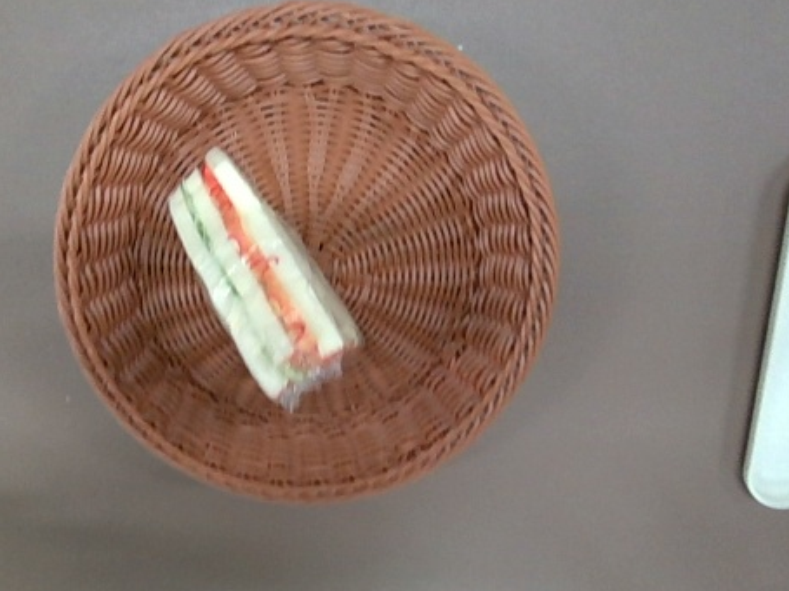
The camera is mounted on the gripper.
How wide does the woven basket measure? 0.29m.
